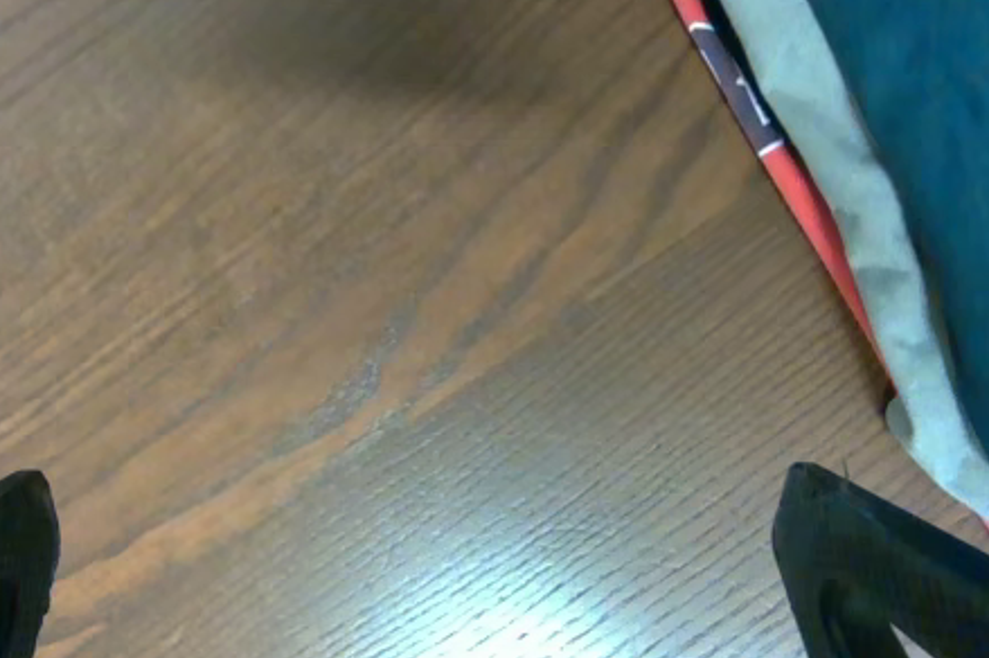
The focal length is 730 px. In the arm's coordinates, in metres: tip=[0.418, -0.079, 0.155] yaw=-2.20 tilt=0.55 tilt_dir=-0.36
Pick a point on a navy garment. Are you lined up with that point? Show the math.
Navy garment: pixel (981, 107)
Where the gripper would land: (486, 405)
Error right in the picture ~ 0.135 m
Error up in the picture ~ 0.087 m
Picture right, in the arm's axes = (cos(yaw), sin(yaw)) = (cos(-2.20), sin(-2.20)) = (-0.589, -0.808)
Picture up, in the arm's axes = (-sin(yaw), cos(yaw)) = (0.808, -0.589)
Move = error right * picture right + error up * picture up = 0.135 * (-0.589, -0.808) + 0.087 * (0.808, -0.589) = (-0.009, -0.160) m
Target = tip + move = (0.418, -0.079) + (-0.009, -0.160) = (0.409, -0.239) m
Length of the move = sqrt((-0.009)**2 + (-0.160)**2) = 0.160 m
Lined up (within 0.02 m)? 0.160 >= 0.02, so no
